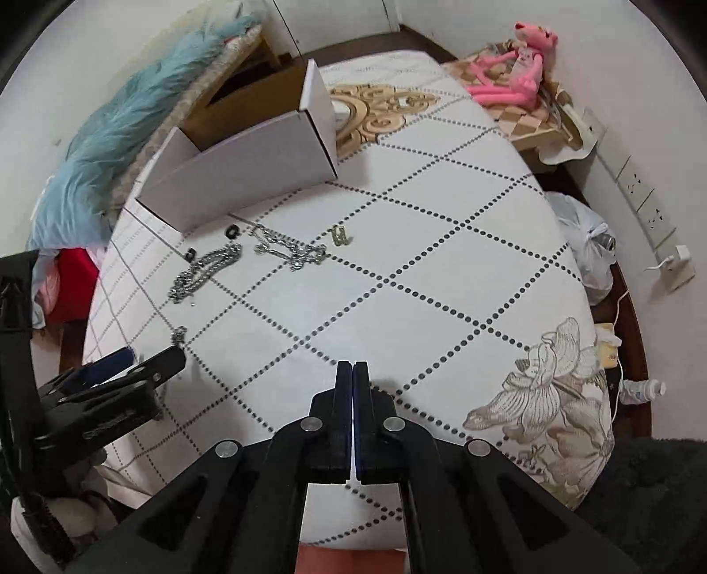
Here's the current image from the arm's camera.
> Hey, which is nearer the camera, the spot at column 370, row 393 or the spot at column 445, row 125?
It looks like the spot at column 370, row 393 is nearer.
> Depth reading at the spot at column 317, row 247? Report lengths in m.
Around 0.188 m.
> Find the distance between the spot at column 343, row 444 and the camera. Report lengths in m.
Around 0.073 m.
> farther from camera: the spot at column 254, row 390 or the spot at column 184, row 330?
The spot at column 184, row 330 is deeper.
